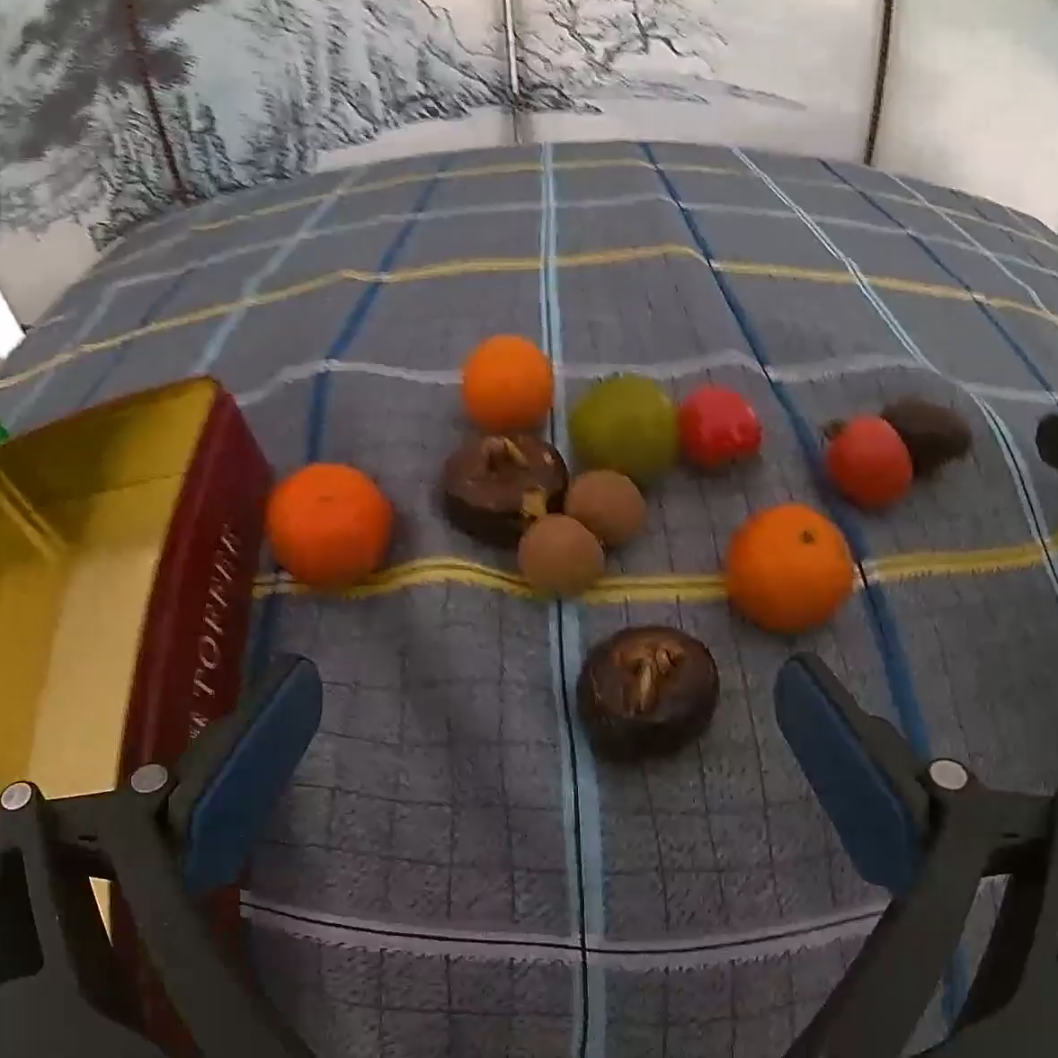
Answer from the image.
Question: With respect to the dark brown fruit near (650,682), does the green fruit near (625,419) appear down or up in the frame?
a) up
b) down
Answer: a)

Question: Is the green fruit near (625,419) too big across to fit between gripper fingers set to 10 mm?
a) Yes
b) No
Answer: a)

